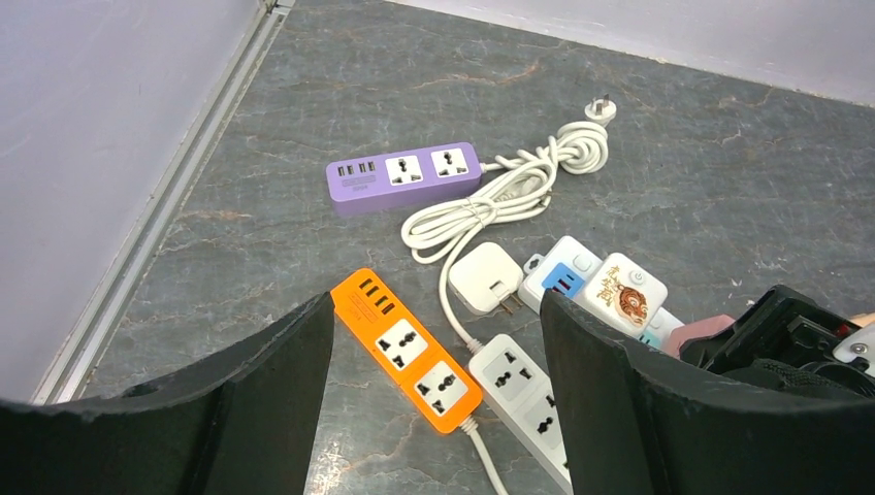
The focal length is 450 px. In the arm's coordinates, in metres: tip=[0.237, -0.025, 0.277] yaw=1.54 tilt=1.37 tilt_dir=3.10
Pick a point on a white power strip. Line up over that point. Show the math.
White power strip: at (506, 371)
Where the gripper would land: (412, 416)
Error right in the picture: about 0.077 m
Error up in the picture: about 0.033 m
Picture right, in the arm's axes = (cos(yaw), sin(yaw)) = (cos(1.54), sin(1.54)) = (0.031, 1.000)
Picture up, in the arm's axes = (-sin(yaw), cos(yaw)) = (-1.000, 0.031)
Move = error right * picture right + error up * picture up = 0.077 * (0.031, 1.000) + 0.033 * (-1.000, 0.031) = (-0.031, 0.078) m
Goal = tip + move = (0.237, -0.025) + (-0.031, 0.078) = (0.206, 0.053) m
Length of the move = sqrt((-0.031)^2 + 0.078^2) = 0.084 m
Lined up already (within 0.02 m)? 0.084 >= 0.02, so no
